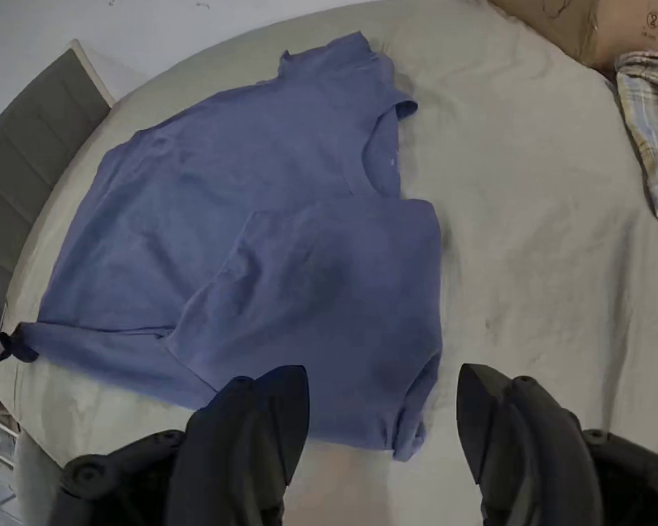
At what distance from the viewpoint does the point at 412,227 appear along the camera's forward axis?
0.201 meters

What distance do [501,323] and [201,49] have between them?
119.6cm

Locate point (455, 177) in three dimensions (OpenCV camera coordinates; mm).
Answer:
(111, -77, 232)

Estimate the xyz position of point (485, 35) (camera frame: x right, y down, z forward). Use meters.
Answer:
(0.277, -0.438, 0.379)

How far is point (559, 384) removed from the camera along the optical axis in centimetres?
13.2

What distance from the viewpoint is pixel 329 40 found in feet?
1.597

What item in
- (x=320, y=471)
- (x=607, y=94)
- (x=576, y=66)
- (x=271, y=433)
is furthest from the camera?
(x=576, y=66)

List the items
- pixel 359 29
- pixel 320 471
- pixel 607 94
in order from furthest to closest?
pixel 359 29, pixel 607 94, pixel 320 471

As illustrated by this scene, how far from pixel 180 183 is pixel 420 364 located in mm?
338

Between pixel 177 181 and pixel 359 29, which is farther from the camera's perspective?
pixel 359 29

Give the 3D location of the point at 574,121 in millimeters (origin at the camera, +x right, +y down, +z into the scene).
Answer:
(284, -171, 228)

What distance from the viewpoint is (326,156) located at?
0.279m

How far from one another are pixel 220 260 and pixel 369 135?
18.6 cm

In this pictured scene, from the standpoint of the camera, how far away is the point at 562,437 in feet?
0.152

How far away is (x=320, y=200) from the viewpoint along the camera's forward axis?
9.59 inches

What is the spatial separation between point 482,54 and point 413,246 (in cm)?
40.1

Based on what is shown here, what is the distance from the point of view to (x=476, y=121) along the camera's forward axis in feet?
0.857

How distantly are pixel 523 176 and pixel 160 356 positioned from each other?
0.358m

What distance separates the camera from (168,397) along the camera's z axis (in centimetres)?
20.4

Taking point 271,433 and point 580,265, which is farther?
point 580,265

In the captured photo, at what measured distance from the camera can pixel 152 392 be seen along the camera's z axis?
0.684 ft

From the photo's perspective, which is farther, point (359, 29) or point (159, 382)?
point (359, 29)

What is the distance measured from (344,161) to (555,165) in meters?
0.211
